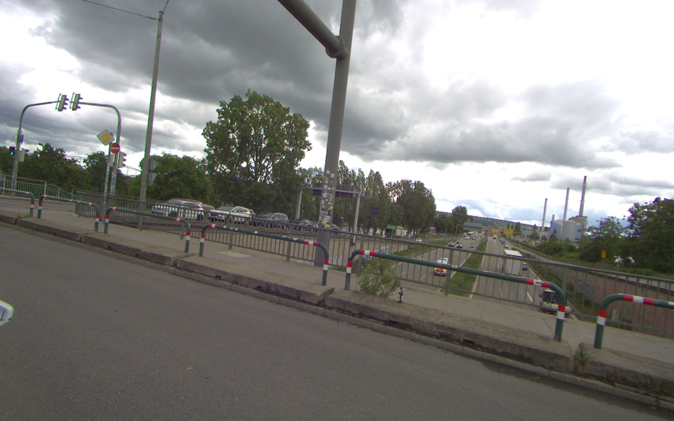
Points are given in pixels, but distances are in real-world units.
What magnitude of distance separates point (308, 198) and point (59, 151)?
40.0 m

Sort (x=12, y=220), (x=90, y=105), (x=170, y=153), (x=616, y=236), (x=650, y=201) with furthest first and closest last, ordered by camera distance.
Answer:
1. (x=616, y=236)
2. (x=650, y=201)
3. (x=170, y=153)
4. (x=90, y=105)
5. (x=12, y=220)

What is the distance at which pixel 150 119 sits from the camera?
66.5ft

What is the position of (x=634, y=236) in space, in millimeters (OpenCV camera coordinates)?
(54926, 3004, 64272)

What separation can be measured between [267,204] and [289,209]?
12.3 meters

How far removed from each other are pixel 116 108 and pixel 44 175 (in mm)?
16545

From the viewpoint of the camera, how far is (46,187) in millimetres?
28602

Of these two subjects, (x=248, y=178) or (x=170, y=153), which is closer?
(x=170, y=153)

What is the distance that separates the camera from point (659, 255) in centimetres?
5316

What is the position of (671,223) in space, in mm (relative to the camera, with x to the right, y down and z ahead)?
(49969, 506, 52023)

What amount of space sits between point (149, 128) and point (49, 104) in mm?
7566

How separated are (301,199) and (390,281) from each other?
61.4 m

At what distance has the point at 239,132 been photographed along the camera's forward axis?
48.1 metres

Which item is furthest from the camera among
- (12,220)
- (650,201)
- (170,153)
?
(650,201)

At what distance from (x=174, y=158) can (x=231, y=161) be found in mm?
9226

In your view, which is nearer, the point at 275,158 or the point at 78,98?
the point at 78,98

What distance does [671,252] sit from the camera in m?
49.9

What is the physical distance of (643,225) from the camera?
5871cm

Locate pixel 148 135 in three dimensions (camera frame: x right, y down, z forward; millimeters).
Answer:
(-11142, -4756, 20298)

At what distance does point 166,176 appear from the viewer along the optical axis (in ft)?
128

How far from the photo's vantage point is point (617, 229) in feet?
260

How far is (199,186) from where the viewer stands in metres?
40.6

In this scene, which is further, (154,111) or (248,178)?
(248,178)
